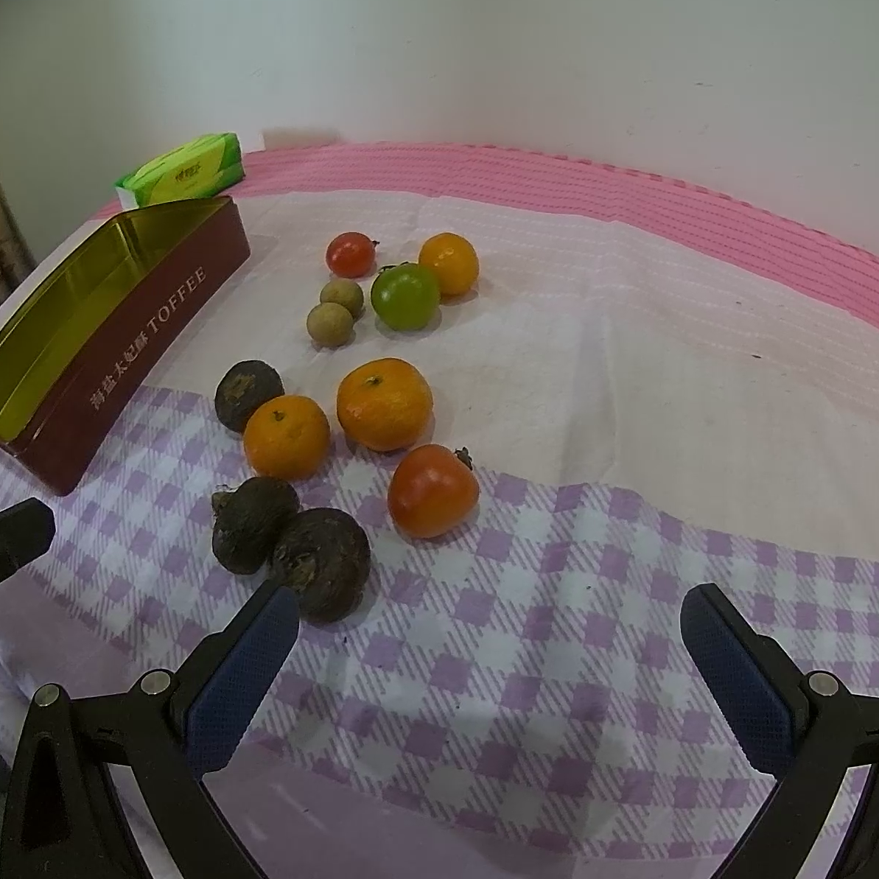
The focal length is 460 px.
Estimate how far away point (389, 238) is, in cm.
29.9
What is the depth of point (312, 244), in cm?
29.8
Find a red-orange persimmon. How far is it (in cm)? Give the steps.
Location: (433, 491)
Edge pixels: (408, 537), (455, 453)
Apparent size = √((455 − 408)² + (537 − 453)²) = 96 px
Physical size ≈ 3.5 cm
Distance = focal length × physical size / apparent size = 460 × 3.5 / 96 = 16.8 cm
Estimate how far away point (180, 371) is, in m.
0.223
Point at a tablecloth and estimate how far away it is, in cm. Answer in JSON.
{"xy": [671, 411], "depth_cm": 21.5}
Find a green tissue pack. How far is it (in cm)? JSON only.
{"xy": [185, 168], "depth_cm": 32.5}
